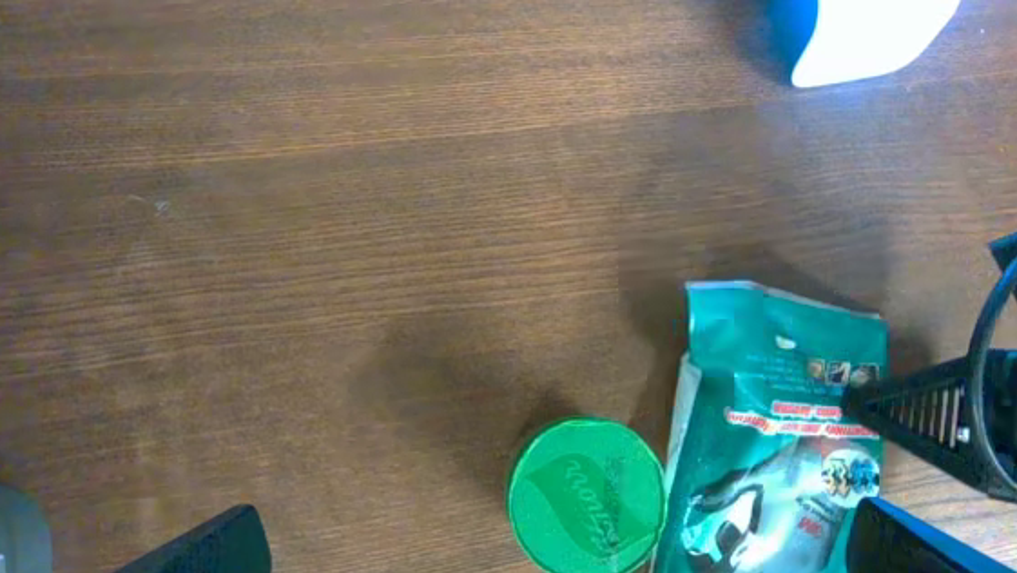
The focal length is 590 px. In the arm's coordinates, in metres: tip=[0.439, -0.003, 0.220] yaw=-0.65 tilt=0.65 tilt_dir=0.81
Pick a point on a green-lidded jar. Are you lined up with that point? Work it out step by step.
Green-lidded jar: at (586, 490)
Spot straight below the gripper: (528, 478)
Error right in the picture ≈ 0.024 m
Error up in the picture ≈ -0.005 m
Picture right, in the arm's axes = (cos(yaw), sin(yaw)) = (cos(-0.65), sin(-0.65)) = (0.796, -0.605)
Picture up, in the arm's axes = (-sin(yaw), cos(yaw)) = (0.605, 0.796)
Move = error right · picture right + error up · picture up = 0.024 · (0.796, -0.605) + (-0.005) · (0.605, 0.796) = (0.016, -0.018) m
Target = tip + move = (0.439, -0.003) + (0.016, -0.018) = (0.455, -0.021) m
Length of the move = √(0.016² + (-0.018)²) = 0.024 m
Lined up (within 0.02 m)? 0.024 ≥ 0.02, so no
